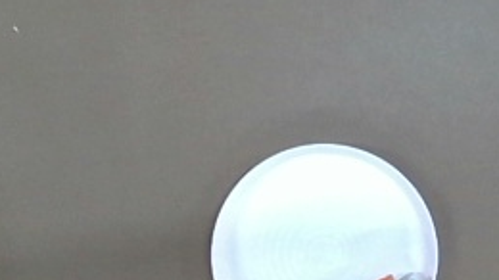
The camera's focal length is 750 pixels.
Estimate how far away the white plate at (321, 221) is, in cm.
61.6
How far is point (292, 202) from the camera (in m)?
0.611
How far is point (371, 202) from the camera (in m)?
0.609
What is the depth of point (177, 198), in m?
0.618
